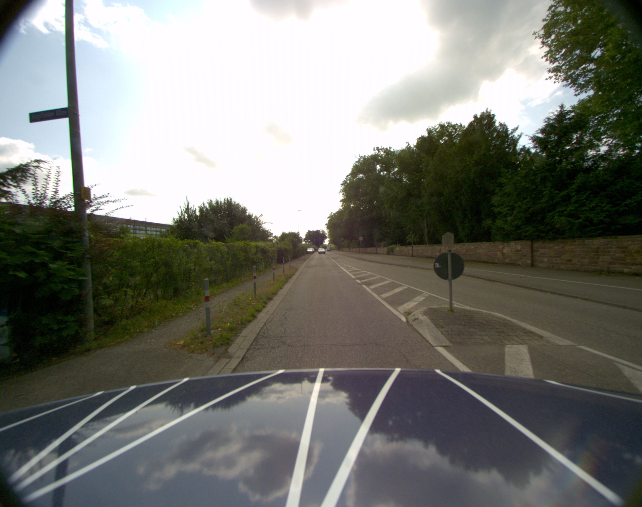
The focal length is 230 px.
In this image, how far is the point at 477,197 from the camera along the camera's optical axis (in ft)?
59.8

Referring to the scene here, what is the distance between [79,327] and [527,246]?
18.8 m

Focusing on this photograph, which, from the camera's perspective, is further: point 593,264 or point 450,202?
point 450,202

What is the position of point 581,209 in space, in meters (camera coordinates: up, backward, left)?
(2.23, -10.91, -12.54)

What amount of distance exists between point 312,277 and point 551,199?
13.0 meters

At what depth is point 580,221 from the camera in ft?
35.5

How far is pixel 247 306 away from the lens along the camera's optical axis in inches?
253

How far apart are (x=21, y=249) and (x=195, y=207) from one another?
2380 cm

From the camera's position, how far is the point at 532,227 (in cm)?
1269

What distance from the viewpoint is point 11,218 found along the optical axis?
315 cm

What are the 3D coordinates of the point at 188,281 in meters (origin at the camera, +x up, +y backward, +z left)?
(-0.81, -7.10, 4.23)

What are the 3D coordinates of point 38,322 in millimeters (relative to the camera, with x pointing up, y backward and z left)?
(-946, -3188, 4014)

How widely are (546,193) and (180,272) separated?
650 inches

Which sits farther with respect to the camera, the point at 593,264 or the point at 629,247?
the point at 593,264

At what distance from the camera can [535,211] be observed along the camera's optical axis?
1241 centimetres

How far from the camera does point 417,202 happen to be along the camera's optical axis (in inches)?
978

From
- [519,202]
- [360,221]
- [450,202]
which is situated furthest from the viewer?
[360,221]

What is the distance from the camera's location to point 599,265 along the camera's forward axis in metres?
10.1

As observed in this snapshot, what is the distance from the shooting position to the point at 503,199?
14.6m

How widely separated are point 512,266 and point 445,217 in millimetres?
11106

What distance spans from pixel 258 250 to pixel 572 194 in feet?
54.6

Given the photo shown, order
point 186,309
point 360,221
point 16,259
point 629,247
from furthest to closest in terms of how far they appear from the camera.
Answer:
point 360,221 → point 629,247 → point 186,309 → point 16,259

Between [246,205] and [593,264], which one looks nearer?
[593,264]
